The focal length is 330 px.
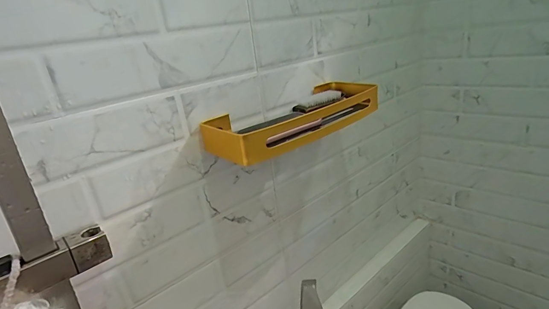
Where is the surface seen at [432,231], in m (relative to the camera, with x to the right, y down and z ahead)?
(0.516, 0.250, 1.064)

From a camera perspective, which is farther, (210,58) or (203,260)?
(203,260)

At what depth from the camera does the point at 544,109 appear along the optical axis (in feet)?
2.406

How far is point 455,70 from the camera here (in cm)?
85.6

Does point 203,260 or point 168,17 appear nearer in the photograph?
point 168,17

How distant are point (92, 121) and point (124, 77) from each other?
2.68 inches

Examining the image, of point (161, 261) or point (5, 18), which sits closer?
point (5, 18)

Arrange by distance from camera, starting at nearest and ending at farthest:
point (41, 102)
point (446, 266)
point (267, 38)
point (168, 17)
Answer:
point (41, 102), point (168, 17), point (267, 38), point (446, 266)

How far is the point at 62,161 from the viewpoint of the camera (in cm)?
39.6

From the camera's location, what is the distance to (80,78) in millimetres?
390

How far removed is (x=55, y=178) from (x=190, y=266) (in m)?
0.249

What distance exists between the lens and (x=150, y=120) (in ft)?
1.493

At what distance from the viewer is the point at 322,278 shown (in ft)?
2.551

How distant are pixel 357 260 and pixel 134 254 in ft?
1.937

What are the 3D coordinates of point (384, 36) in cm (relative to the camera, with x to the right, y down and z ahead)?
(25.6, -27.6, 76.1)

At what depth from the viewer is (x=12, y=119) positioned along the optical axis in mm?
355

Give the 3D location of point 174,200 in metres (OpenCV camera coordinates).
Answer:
(-0.153, 0.071, 0.499)

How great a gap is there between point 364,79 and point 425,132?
0.338 m

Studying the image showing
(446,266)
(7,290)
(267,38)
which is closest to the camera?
(7,290)

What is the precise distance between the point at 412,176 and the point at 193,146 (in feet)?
2.601

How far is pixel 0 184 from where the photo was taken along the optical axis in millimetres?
315

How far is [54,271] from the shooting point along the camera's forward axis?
0.354 meters

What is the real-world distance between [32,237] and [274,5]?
469 mm
